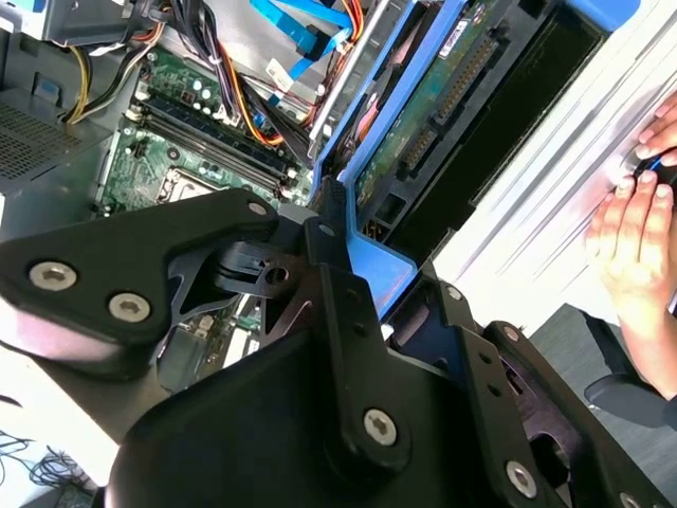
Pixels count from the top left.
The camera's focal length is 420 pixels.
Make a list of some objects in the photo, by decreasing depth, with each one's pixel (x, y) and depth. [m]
- black office chair: [622, 394]; 0.739 m
- green circuit board: [143, 159]; 0.398 m
- green motherboard: [179, 141]; 0.381 m
- green circuit board: [180, 79]; 0.361 m
- orange wire: [276, 140]; 0.351 m
- black cable: [131, 55]; 0.346 m
- black wire bundle: [196, 22]; 0.282 m

